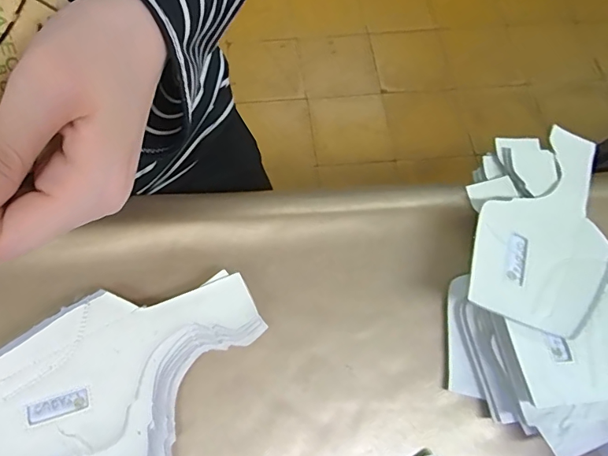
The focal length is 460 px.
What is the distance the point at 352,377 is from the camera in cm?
30.8

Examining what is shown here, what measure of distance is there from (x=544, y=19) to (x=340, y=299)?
1.307 metres

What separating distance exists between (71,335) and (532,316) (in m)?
0.277

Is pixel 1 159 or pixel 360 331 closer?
pixel 1 159

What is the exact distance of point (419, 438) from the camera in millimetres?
301

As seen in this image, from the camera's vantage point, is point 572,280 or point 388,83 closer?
point 572,280

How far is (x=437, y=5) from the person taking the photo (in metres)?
1.317

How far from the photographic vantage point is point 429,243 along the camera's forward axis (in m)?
0.349

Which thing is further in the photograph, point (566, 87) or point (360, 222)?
point (566, 87)

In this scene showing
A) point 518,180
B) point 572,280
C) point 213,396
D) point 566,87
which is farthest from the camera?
point 566,87

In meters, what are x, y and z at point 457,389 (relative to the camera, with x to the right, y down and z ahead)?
(0.092, 0.101, 0.312)

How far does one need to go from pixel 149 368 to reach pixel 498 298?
213mm

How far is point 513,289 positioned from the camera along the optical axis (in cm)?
30.8

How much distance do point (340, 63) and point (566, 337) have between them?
107.0 centimetres

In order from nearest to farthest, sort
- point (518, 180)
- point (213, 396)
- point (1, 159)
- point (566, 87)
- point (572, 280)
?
point (1, 159)
point (213, 396)
point (572, 280)
point (518, 180)
point (566, 87)

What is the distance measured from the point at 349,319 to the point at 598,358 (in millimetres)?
139

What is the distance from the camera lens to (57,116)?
0.138 m

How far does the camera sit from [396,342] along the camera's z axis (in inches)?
12.66

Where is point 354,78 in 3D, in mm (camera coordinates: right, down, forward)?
(124, -393, 1230)

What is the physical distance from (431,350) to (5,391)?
0.265 metres

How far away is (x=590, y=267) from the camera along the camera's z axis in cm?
32.5

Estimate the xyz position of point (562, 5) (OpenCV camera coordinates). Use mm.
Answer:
(675, -597, 1352)

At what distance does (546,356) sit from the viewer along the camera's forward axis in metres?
0.300
